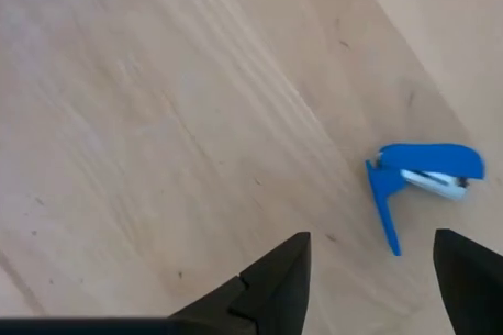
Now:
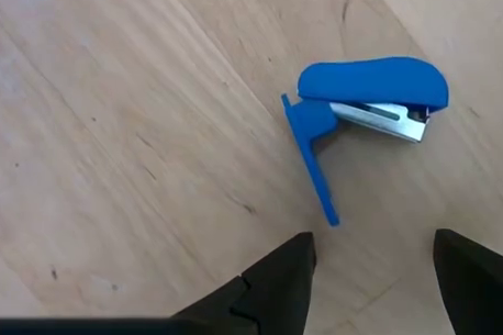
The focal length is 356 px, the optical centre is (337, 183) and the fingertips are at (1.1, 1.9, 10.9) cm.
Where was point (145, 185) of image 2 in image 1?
[255, 214]
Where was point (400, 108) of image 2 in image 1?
[449, 177]
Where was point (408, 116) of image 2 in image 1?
[454, 183]
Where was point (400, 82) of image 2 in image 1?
[452, 162]
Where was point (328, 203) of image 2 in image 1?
[393, 239]
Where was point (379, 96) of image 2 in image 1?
[439, 170]
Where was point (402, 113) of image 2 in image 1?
[450, 181]
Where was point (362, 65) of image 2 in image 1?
[428, 147]
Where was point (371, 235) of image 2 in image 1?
[419, 264]
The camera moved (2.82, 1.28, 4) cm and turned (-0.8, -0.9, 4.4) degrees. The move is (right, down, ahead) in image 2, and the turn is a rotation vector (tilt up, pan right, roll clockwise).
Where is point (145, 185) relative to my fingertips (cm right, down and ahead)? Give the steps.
Match in image 1: (255, 214)
Lens distortion: small
With the camera's turn undone = (255, 214) rotated by (0.8, 0.9, -4.4) degrees = (263, 215)
Disparity in x = 263 - 145 = 118 px
Pixels from centre = 263 - 337 = -74 px
Depth = (focal length · move right - pixels from centre · move ahead) / disparity = (356 · 2.82 - (-74) · 4) / 118 = (1003.92 - (-296)) / 118 = 1299.92 / 118 = 11.0 cm
Right of the camera = (x - centre x) · depth / focal length = (145 - 337) · 11.0 / 356 = -5.9 cm
Down from the camera = (y - centre y) · depth / focal length = (185 - 183) · 11.0 / 356 = 0.1 cm
From the fingertips = (right, down, depth) - fingertips = (-5.9, 0.1, 11.0) - (1.1, 1.9, 10.9) = (-7.0, -1.8, 0.1) cm
Between the fingers? no
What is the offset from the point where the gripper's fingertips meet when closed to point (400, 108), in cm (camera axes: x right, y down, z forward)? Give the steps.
Match in image 1: (449, 177)
Lens distortion: small
With the camera's turn undone = (449, 177) rotated by (0.8, 0.9, -4.4) degrees = (454, 163)
Disparity in y = 163 - 108 = 55 px
Pixels from centre = 163 - 183 = -20 px
Depth = (focal length · move down - pixels from centre · move ahead) / disparity = (356 · 1.28 - (-20) · 4) / 55 = (455.68 - (-80)) / 55 = 535.68 / 55 = 9.7 cm
Right of the camera = (x - centre x) · depth / focal length = (400 - 337) · 9.7 / 356 = 1.7 cm
Down from the camera = (y - centre y) · depth / focal length = (108 - 183) · 9.7 / 356 = -2.0 cm
From the fingertips = (right, down, depth) - fingertips = (1.7, -2.0, 9.7) - (1.1, 1.9, 10.9) = (0.6, -3.9, -1.2) cm
Between the fingers? no
